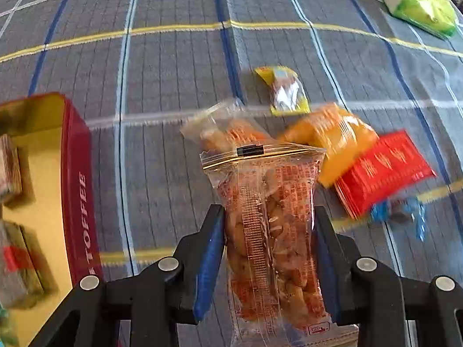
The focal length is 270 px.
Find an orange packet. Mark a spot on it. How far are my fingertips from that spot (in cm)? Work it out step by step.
Where the fingertips would meet: at (267, 214), depth ≈ 13.1 cm
Orange packet: at (336, 140), depth ≈ 20.0 cm
Ahead = object depth - fingertip depth = 20.0 - 13.1 = 6.9 cm
Right of the fingertips ≈ 5.2 cm
Down from the fingertips ≈ -3.8 cm
Total distance = √(ahead² + right² + down²) = √(6.9² + 5.2² + (-3.8)²) = 9.4 cm
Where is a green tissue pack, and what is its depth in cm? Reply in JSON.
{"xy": [417, 4], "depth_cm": 34.0}
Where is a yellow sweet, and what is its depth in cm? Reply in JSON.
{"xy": [283, 89], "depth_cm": 22.5}
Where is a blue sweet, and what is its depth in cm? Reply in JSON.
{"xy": [397, 212], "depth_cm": 22.4}
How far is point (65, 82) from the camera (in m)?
0.203
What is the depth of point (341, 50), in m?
0.300
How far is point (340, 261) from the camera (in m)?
0.079
